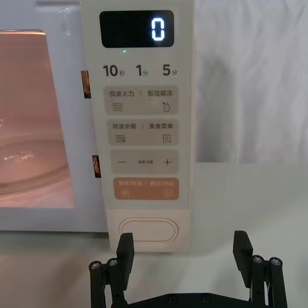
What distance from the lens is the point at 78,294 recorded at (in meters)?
0.232

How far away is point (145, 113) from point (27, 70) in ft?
1.204

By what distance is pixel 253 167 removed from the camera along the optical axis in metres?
0.455

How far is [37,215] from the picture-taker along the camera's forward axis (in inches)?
11.17

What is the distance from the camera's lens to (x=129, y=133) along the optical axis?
21.1 cm

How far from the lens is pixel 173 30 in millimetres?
179

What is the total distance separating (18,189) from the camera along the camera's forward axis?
1.051 ft

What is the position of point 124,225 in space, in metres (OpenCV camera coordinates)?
(-0.029, 0.069, 0.247)

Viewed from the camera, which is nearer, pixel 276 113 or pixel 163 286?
pixel 163 286

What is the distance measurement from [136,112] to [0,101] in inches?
16.53

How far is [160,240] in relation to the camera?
252 mm

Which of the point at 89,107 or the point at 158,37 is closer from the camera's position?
the point at 158,37

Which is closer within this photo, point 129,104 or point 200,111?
point 129,104

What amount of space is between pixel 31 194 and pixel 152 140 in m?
0.188

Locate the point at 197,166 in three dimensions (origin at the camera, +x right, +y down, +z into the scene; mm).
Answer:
(81, 22, 470)

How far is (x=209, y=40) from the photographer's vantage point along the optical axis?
1.608 ft
